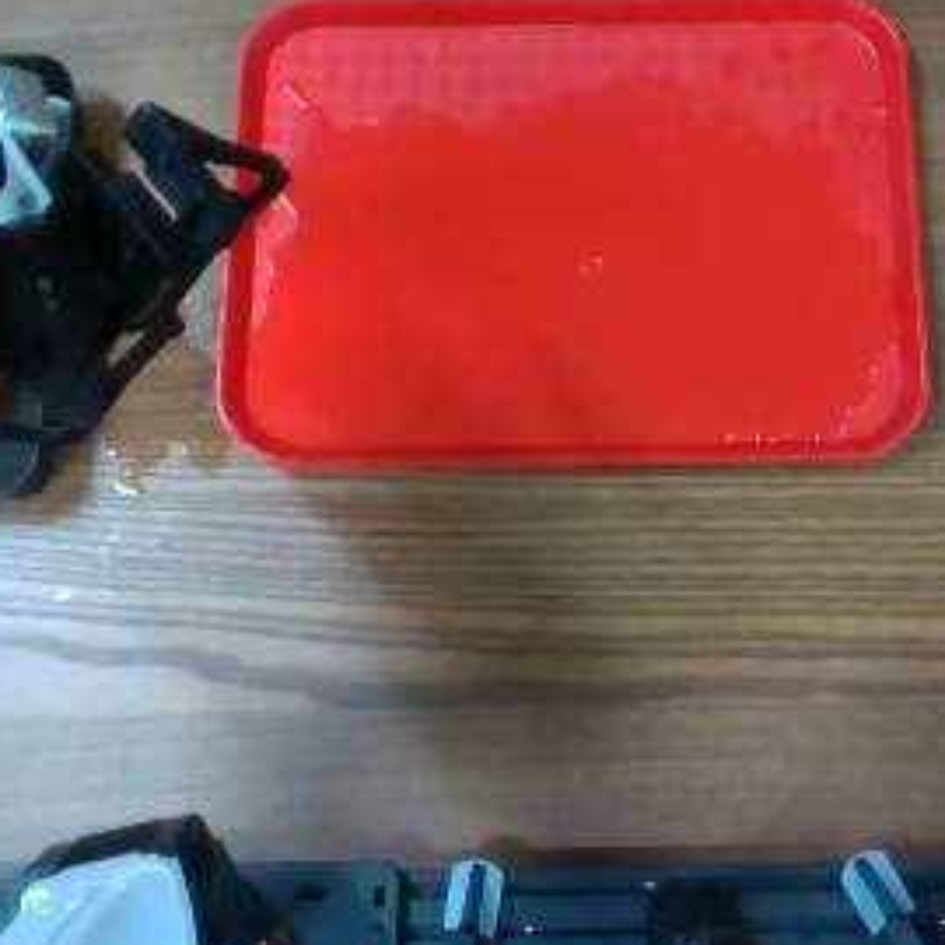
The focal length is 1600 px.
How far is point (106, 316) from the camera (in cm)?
64.5
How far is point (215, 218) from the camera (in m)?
0.640
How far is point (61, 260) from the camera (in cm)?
62.4
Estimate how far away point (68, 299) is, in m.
0.623
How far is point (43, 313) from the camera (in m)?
0.613
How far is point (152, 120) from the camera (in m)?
0.653
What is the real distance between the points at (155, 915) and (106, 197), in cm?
29.1
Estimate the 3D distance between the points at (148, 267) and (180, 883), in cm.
26.4
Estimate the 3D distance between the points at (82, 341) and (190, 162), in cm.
8.4
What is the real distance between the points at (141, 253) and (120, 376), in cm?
10.3
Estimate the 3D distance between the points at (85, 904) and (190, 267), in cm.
25.2
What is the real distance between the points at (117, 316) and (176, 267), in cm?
3.6
